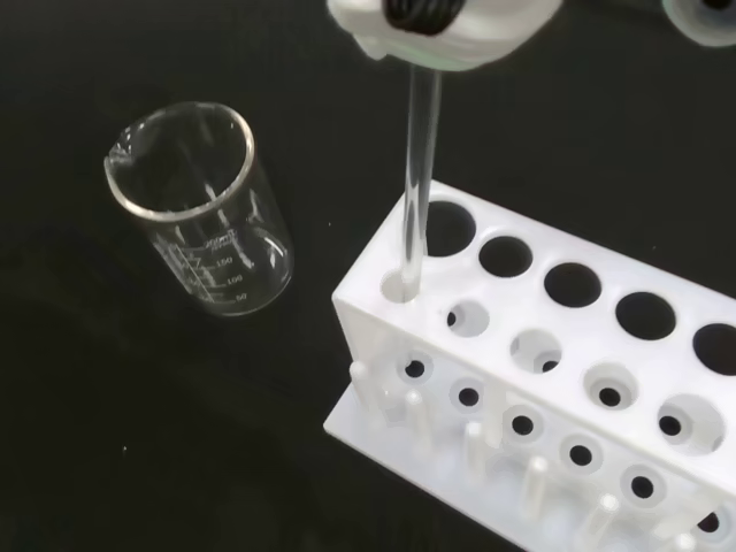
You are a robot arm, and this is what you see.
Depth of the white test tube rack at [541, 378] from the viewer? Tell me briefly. The white test tube rack at [541, 378] is at a depth of 0.259 meters.
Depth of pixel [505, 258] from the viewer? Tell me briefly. Pixel [505, 258] is at a depth of 0.298 meters.
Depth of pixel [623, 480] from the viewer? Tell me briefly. Pixel [623, 480] is at a depth of 0.320 meters.
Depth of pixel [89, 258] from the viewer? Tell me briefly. Pixel [89, 258] is at a depth of 0.424 meters.
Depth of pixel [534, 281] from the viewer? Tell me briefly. Pixel [534, 281] is at a depth of 0.278 meters.
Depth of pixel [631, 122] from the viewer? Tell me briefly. Pixel [631, 122] is at a depth of 0.427 meters.
